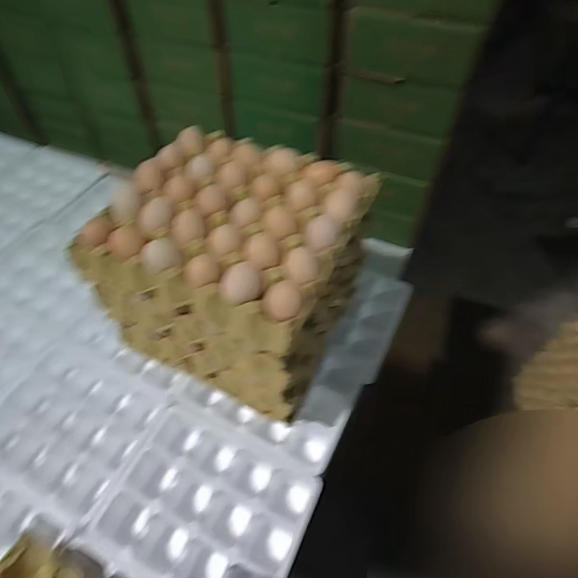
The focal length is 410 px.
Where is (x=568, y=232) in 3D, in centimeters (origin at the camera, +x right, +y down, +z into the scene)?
(150.3, -30.7, 222.6)

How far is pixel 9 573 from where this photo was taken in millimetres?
445

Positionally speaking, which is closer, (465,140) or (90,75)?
(90,75)

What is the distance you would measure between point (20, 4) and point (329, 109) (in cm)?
81.4

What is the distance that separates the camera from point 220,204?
0.497 metres

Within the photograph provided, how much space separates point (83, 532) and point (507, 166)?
2.596m

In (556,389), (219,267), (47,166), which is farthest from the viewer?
(556,389)

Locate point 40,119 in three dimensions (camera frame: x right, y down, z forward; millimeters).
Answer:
(-656, -449, 1046)

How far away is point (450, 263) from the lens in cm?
198.6

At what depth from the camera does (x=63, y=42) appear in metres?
1.017

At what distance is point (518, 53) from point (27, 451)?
2.528 m

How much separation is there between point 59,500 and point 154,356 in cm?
21.7

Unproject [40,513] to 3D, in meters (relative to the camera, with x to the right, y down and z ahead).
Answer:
(-0.315, 0.284, 0.515)

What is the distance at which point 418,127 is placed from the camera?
2.237 ft

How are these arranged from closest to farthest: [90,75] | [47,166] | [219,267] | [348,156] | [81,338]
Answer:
[219,267] < [81,338] < [348,156] < [47,166] < [90,75]

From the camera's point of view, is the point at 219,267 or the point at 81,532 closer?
the point at 219,267

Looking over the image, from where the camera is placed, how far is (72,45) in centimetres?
103.3

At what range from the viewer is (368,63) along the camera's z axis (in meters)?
0.632

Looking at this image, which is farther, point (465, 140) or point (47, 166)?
point (465, 140)

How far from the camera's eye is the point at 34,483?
550mm

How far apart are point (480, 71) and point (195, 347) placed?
7.550ft

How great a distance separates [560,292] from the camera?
5.970ft

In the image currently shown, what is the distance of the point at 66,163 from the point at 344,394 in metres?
0.840
